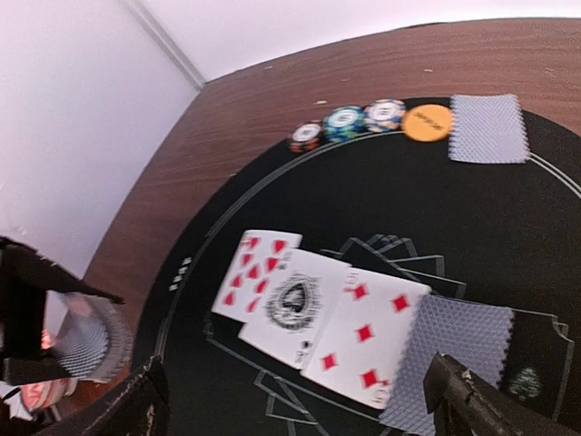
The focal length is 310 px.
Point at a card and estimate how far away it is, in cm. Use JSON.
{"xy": [287, 320], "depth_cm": 22.0}
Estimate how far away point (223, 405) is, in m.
0.202
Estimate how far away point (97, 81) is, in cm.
49.1
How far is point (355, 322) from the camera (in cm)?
19.5
